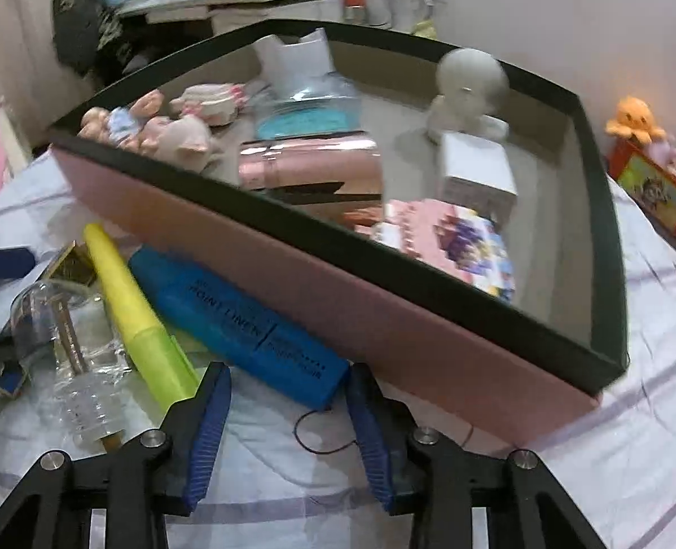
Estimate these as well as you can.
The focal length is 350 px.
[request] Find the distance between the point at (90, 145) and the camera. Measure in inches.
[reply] Roughly 4.7 in
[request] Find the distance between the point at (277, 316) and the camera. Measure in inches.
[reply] Roughly 4.8 in
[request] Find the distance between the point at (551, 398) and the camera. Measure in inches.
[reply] Roughly 2.9 in
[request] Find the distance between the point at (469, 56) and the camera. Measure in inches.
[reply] Roughly 6.4 in
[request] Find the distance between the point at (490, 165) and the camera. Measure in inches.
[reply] Roughly 6.3 in
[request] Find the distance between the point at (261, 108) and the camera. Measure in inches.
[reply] Roughly 9.1 in
